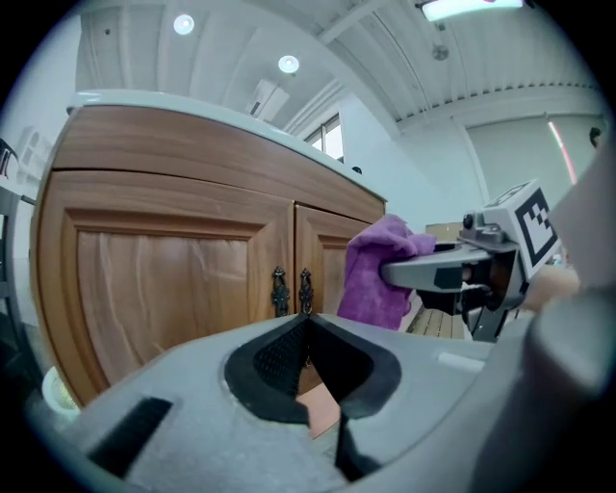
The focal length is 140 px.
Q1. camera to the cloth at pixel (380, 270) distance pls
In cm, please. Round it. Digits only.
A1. 14

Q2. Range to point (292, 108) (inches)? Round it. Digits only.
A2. 146

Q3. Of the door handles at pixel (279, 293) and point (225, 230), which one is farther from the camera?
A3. door handles at pixel (279, 293)

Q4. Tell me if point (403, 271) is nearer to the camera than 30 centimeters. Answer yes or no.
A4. yes

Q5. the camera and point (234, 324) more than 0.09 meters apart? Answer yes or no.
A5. yes

